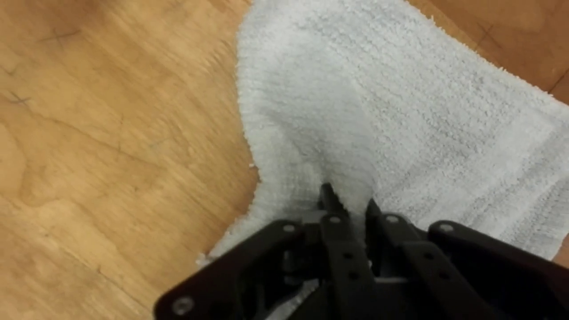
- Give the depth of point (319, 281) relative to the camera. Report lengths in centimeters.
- 12.3 centimetres
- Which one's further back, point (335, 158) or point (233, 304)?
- Point (335, 158)
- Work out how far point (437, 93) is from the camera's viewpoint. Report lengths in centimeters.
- 16.9 centimetres
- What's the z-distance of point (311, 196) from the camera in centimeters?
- 16.5 centimetres
